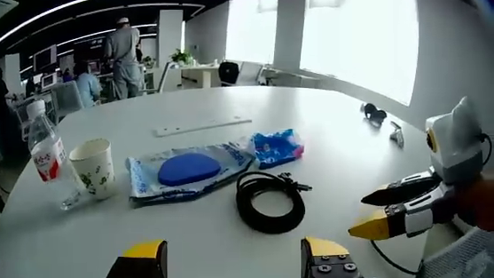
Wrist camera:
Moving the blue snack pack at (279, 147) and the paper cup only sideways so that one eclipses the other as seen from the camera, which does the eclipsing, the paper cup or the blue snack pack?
The paper cup
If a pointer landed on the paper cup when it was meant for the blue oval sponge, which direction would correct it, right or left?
Right
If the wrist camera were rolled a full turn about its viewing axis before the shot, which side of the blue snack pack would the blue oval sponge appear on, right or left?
Left
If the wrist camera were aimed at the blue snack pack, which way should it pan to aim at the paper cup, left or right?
Left
